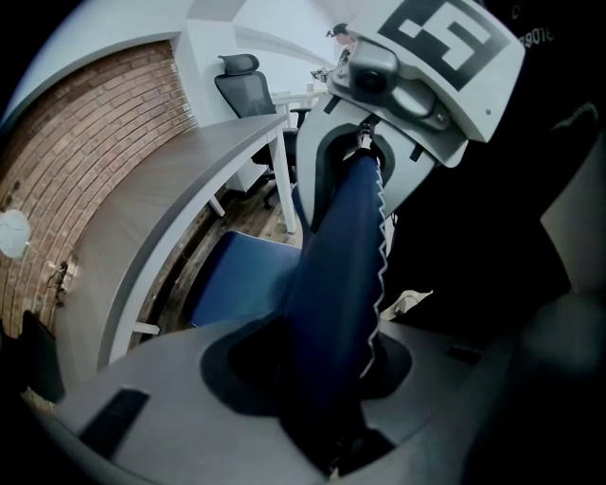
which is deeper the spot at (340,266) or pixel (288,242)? Pixel (288,242).
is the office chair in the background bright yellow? no, it's black
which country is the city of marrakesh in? morocco
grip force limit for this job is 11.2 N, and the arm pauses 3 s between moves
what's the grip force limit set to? the grip force limit is 11.2 N.
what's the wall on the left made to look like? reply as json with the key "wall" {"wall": "brick"}
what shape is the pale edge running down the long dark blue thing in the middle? it's wavy, with a row of little scallops.
